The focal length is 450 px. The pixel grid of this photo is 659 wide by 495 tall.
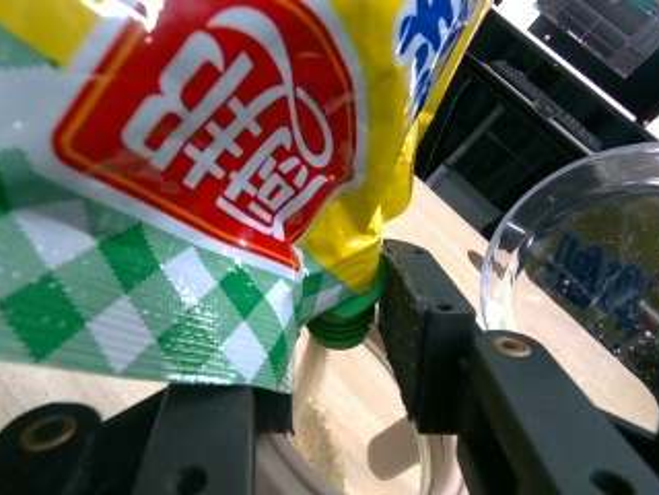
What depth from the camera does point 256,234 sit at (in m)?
0.07

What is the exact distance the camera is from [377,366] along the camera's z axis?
0.28 metres

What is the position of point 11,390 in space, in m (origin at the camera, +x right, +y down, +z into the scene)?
(-0.111, 0.050, 0.148)

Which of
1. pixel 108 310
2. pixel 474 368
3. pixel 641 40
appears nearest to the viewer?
pixel 108 310

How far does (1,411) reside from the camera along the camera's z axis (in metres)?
0.14

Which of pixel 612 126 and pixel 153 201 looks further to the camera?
pixel 612 126

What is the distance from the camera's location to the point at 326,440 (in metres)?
0.21

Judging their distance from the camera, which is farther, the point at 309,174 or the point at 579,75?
the point at 579,75

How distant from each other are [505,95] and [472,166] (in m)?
0.64

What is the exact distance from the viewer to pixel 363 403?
0.25 metres

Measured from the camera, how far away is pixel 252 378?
0.215 ft

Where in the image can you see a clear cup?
(332, 442)

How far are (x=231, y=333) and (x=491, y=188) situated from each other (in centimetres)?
199.8

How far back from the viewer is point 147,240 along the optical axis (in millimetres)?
55

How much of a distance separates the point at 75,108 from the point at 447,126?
1974mm

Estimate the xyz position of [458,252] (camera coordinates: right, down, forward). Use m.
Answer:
(0.138, 0.006, 0.494)

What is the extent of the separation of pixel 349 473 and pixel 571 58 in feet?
5.49

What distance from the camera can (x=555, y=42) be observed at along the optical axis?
4.934 feet
